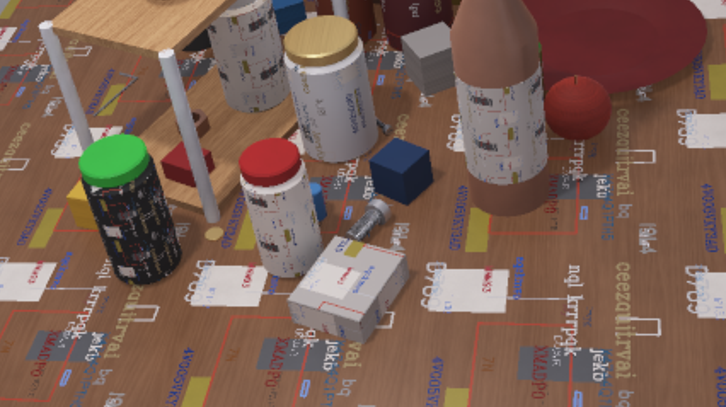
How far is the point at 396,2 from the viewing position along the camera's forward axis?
139.6 cm

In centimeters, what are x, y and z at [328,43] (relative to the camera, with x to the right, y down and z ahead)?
(-3.4, -15.7, 123.6)

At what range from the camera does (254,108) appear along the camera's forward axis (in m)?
1.374

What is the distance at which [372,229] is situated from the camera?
3.985 feet

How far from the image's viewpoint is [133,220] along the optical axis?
1154 mm

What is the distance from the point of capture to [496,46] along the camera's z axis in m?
1.092

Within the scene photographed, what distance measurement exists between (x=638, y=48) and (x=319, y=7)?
35.4 centimetres

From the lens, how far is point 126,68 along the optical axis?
1513 millimetres

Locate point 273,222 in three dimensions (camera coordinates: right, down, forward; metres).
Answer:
(-0.081, 0.017, 1.139)

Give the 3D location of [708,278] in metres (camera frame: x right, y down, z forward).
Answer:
(0.293, 0.063, 1.120)

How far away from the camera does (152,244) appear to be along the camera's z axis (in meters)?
1.179

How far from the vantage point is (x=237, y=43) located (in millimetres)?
1318

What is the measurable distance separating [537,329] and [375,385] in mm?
147

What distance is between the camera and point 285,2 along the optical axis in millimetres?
1503
